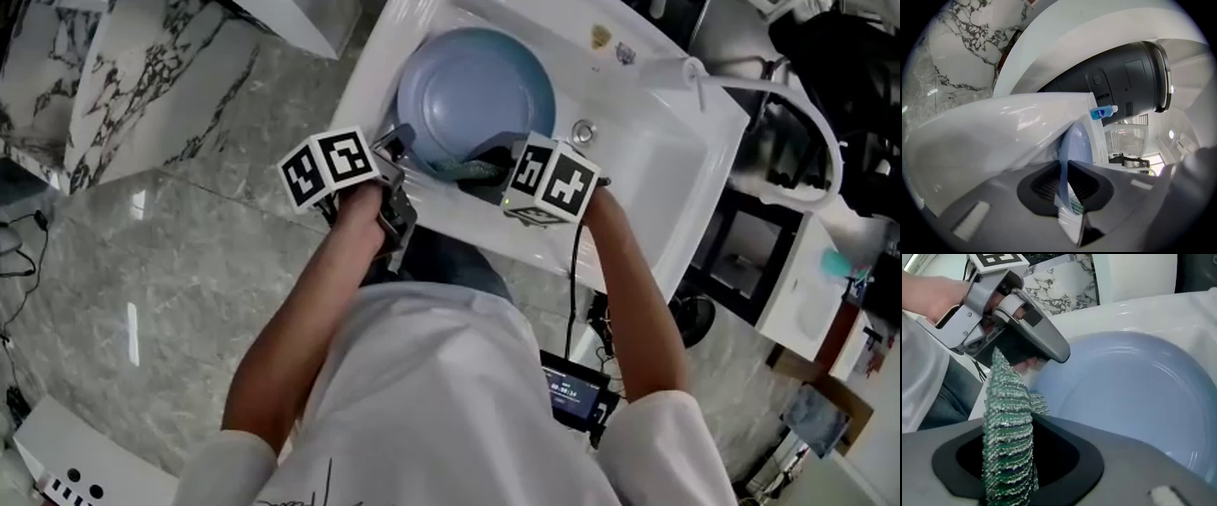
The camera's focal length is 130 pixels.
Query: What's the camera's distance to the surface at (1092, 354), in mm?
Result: 174 millimeters
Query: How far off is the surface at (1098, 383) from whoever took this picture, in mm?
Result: 161 millimeters
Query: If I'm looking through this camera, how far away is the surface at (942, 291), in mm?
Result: 79 millimeters
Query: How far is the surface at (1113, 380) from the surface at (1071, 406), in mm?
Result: 61 millimeters
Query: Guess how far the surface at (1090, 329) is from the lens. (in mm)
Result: 194 millimeters
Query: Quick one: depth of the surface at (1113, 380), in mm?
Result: 161 millimeters
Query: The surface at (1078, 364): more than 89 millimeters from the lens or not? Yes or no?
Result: yes
